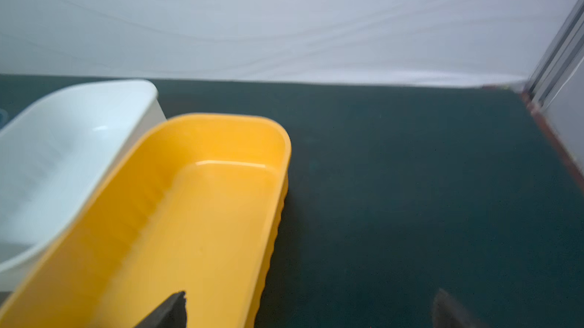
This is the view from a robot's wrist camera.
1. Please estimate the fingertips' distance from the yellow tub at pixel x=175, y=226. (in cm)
roughly 22.0 cm
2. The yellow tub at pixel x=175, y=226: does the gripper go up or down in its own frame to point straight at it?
down
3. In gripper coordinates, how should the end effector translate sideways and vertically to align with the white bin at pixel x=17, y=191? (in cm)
33.2 cm left, 6.7 cm down
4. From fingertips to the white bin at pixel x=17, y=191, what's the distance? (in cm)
roughly 38.5 cm
